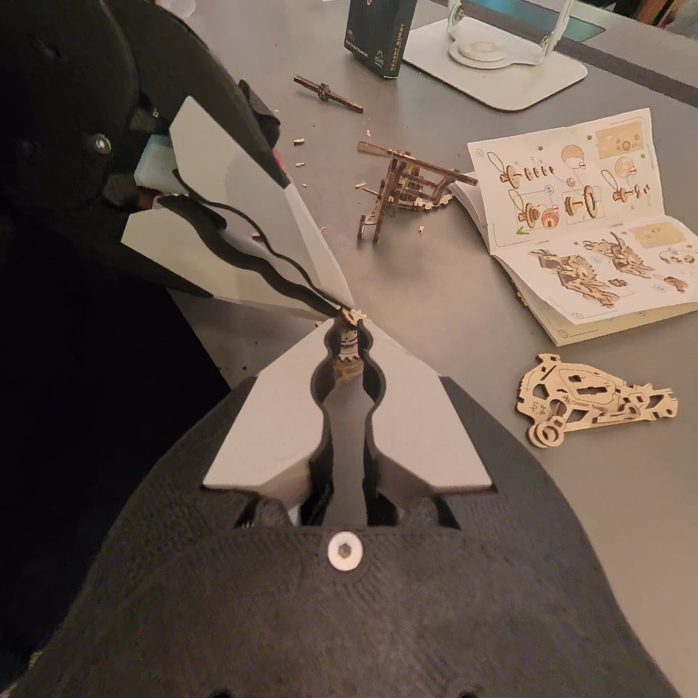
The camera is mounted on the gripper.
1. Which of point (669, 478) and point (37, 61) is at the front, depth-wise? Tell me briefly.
Point (37, 61) is closer.
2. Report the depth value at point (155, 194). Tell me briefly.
5.3 in from the camera.
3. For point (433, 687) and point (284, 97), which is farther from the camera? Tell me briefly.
I'd go with point (284, 97).
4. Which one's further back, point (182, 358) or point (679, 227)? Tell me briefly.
Point (679, 227) lies farther out.
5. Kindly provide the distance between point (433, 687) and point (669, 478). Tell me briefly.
Best guess: 8.2 in.
